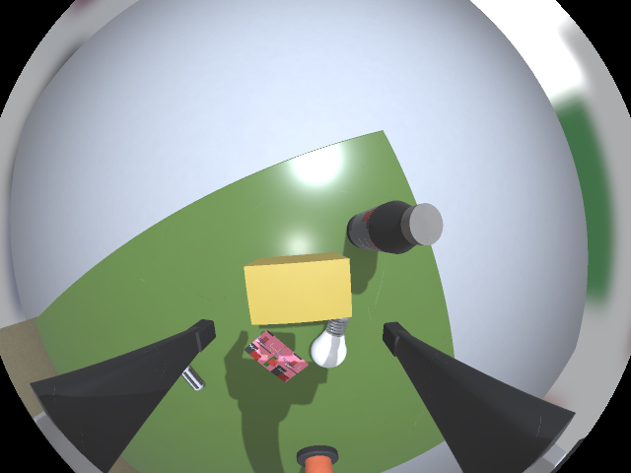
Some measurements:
What's the distance from my viewpoint to the block located at (299, 289)? A rough figure will do. Reply in plain English. Answer: In this image, the depth of the block located at (299, 289) is roughly 193 mm.
How far does the block located at (299, 289) sit from the card located at (276, 356)? A rough figure will do. Reply in plain English. Answer: The straight-line distance between the card located at (276, 356) and the block located at (299, 289) is 159 mm.
Identify whichever of the bottle located at (393, 227) and the bulb located at (330, 344) lies farther from the camera. Reply in plain English. Answer: Between the bottle located at (393, 227) and the bulb located at (330, 344), the one lying at greater depth is the bulb.
How far is the screwdriver located at (192, 378) from where the picture was taken? A rough figure will do. Reply in plain English. Answer: Measured from the camera, the screwdriver located at (192, 378) is 245 mm away.
Please tell me the depth of the card located at (276, 356) as seen from the camera. A rough figure will do. Reply in plain English. Answer: From the viewpoint of this photo, the card located at (276, 356) is 274 mm away.
Pixel (445, 277) to pixel (273, 449), how far? A rough figure will do. Reply in plain English. Answer: distance from pixel (445, 277) to pixel (273, 449) is roughly 1145 mm
How far off is pixel (358, 335) from whoever took this picture? A rough figure will do. Reply in plain English. Answer: The camera depth at pixel (358, 335) is 285 mm.
